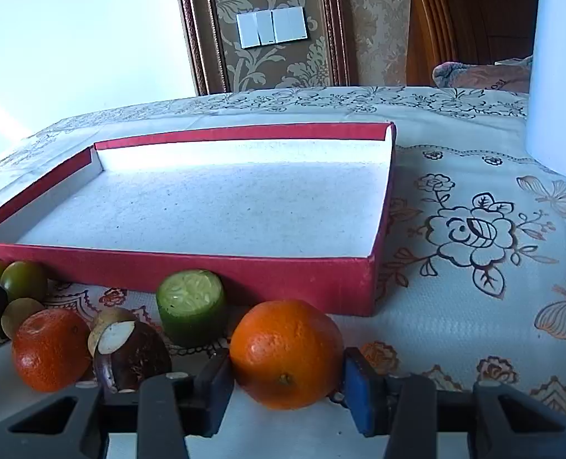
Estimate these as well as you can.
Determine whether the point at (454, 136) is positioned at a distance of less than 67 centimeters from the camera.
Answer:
Yes.
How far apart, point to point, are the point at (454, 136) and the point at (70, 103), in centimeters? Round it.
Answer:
92 centimeters.
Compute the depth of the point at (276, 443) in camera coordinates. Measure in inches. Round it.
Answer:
5 inches.
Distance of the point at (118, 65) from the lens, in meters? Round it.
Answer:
0.92 meters.
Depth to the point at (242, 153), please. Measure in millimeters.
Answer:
371 millimeters.
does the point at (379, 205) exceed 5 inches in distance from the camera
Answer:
Yes.
